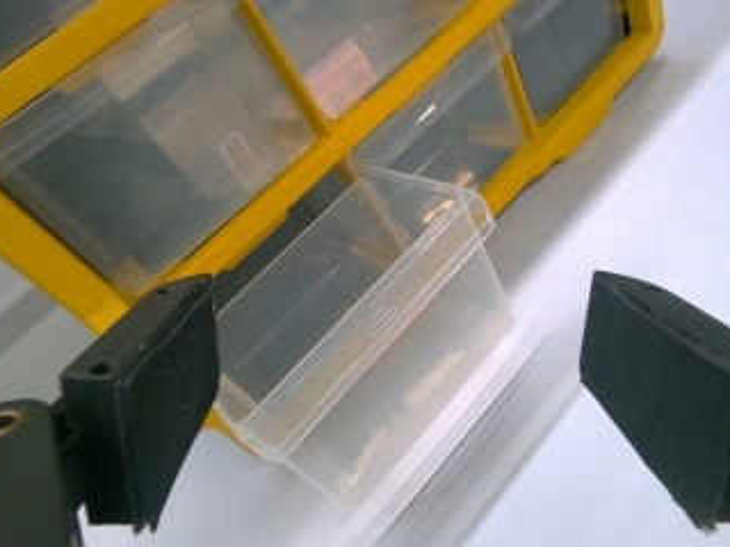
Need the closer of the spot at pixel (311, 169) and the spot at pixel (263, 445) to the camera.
The spot at pixel (263, 445)
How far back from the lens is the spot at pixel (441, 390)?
25.6 centimeters
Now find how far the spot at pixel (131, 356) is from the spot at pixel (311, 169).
17.8 centimeters
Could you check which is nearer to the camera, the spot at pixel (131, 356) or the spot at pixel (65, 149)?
The spot at pixel (131, 356)
